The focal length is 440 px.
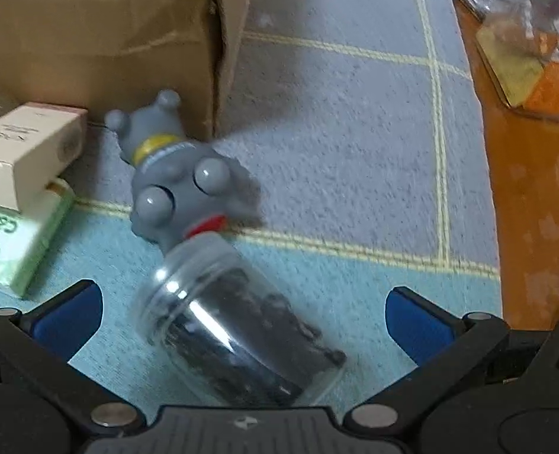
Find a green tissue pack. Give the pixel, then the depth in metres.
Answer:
[15,235], 0.182 metres

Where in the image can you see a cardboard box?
[42,40]

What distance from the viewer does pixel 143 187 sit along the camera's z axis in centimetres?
18.6

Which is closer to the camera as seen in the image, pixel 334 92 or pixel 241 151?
pixel 241 151

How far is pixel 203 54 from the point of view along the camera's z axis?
7.23 inches

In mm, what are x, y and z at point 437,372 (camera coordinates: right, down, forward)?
(28, 26, 72)

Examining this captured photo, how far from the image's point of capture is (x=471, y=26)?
32.6 centimetres

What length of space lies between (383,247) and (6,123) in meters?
0.202

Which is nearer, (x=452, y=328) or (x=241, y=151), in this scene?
(x=452, y=328)

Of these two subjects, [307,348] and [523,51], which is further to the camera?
[523,51]

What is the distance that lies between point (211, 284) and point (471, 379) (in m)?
0.107

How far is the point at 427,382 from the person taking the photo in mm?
68

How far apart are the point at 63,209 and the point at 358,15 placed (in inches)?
10.03

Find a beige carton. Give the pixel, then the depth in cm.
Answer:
[18,153], 16.5 cm

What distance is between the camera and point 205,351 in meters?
0.154

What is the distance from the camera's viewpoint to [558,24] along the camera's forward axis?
21.4 centimetres

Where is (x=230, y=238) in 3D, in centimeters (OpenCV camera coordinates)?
(-2.4, 0.6, 21.5)

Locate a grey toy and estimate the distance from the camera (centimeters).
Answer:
(181, 179), 18.6 centimeters

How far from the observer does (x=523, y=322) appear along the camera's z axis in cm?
20.7

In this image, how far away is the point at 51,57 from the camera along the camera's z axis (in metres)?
0.183

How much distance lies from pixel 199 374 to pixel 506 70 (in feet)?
0.955
